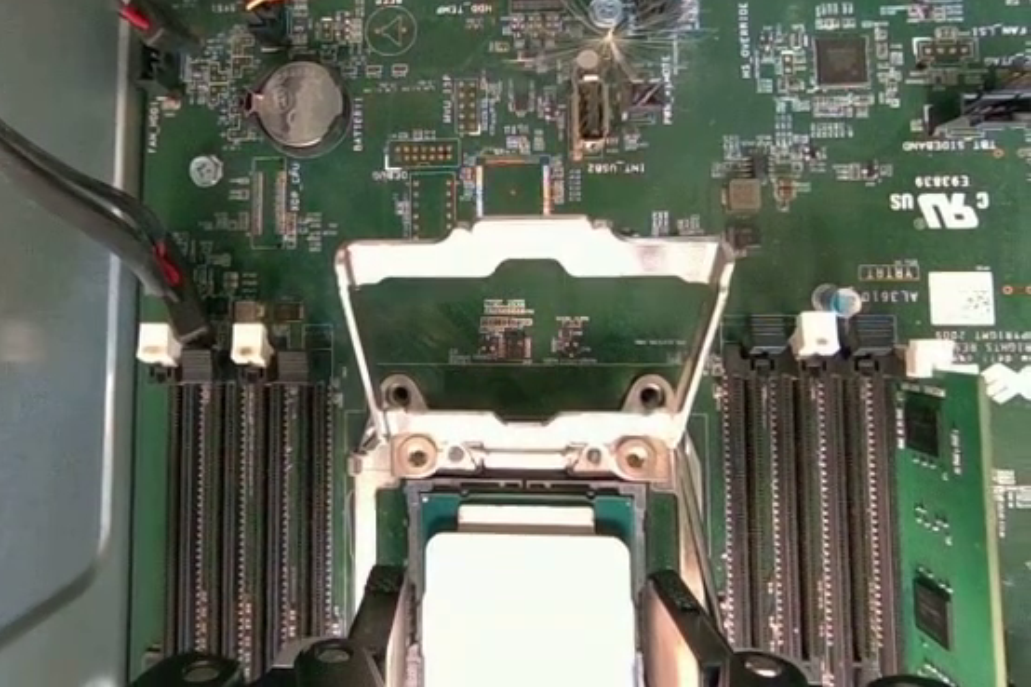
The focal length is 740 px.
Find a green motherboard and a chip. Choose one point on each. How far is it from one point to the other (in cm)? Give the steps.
Green motherboard: at (810, 120), depth ≈ 16.5 cm
Chip: at (842, 66), depth ≈ 16.5 cm
Gap in the image plane ≈ 1.4 cm
Depth gap = 16.5 − 16.5 = 0.0 cm
Distance = √(gap in the image plane² + depth gap²) = √(1.4² + 0.0²) = 1.4 cm
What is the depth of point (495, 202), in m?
0.171
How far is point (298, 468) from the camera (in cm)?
16.6
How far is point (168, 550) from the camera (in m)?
0.168
